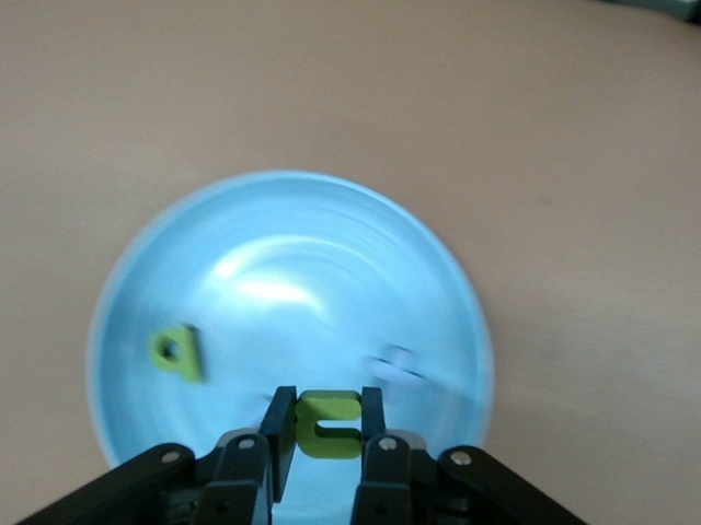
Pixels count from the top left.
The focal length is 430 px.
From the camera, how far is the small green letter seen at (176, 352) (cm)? roughly 23.0 centimetres
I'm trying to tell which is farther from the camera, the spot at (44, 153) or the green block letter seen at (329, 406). the spot at (44, 153)
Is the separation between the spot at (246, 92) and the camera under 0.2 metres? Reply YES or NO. NO
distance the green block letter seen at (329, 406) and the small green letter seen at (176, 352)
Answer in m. roughly 0.118 metres
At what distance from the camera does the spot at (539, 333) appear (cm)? roughly 23.1 centimetres
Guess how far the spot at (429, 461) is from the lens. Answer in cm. roughly 11.9 centimetres
